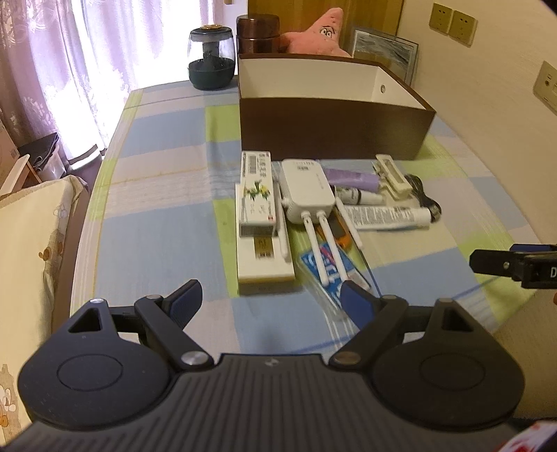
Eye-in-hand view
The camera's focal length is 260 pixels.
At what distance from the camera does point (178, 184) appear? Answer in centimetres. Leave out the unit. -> 38.5
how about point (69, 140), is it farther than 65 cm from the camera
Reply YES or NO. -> YES
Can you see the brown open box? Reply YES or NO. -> YES
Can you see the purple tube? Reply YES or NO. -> YES
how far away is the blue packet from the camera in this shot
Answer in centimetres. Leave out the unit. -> 27.4
